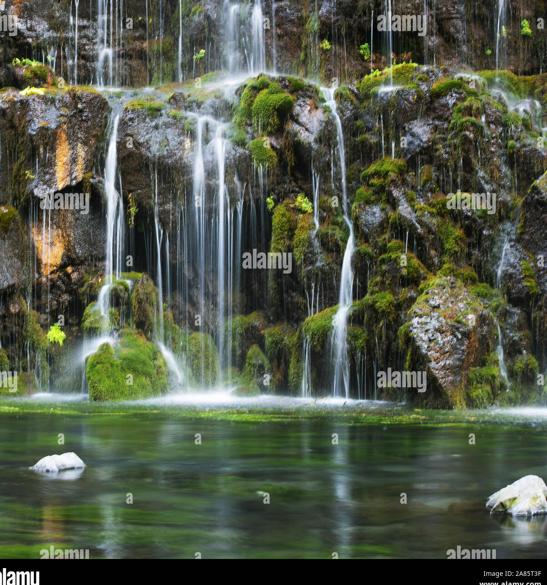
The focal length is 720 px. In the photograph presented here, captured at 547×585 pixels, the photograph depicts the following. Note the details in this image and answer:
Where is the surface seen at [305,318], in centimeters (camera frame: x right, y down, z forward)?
(103, 84, 2355)

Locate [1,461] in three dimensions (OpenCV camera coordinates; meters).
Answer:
(-4.06, 2.51, 10.80)

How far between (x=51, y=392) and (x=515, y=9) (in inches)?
920

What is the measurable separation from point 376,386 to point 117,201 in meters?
11.2

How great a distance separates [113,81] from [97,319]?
13899mm

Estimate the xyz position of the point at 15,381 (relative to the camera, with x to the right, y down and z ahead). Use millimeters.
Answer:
(-8002, 2764, 22454)

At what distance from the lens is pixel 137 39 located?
1281 inches

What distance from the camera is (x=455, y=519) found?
24.8 feet

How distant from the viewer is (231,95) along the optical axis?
86.5 feet

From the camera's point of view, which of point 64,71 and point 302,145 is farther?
point 64,71

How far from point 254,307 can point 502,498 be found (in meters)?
17.7

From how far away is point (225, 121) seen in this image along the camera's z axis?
2581 cm

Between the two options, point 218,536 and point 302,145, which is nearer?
point 218,536

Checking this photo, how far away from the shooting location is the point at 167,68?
3270cm

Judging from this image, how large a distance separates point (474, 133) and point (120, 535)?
18.1 meters

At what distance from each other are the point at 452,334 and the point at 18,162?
1540 cm

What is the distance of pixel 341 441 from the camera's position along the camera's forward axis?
12798 mm

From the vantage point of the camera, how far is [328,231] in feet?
75.8

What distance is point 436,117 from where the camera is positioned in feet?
74.8

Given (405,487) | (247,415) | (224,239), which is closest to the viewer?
(405,487)

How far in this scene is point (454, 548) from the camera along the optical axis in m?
6.59
